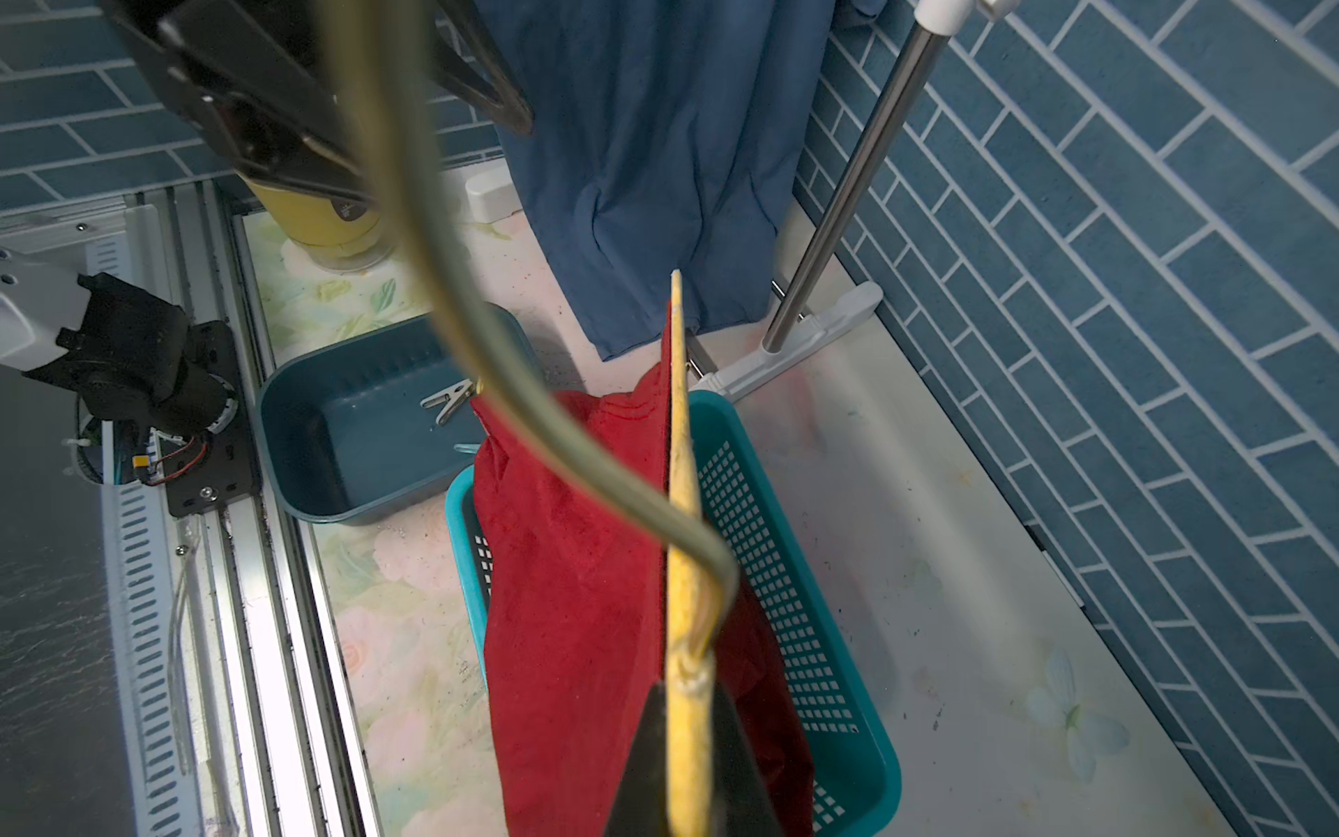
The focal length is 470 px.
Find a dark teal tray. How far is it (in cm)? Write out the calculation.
Pixel: (356, 451)
Endpoints: (338, 343), (394, 511)
Size in the image = √((394 − 338)² + (511 − 343)²) = 177 px
Real size ≈ 17.1 cm
Distance = focal length × real size / size in the image = 470 × 17.1 / 177 = 45.4 cm
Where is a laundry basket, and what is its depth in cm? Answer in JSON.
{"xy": [858, 774], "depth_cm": 37.1}
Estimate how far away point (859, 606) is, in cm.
50.8
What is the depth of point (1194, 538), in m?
0.426
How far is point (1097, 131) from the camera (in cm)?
38.9
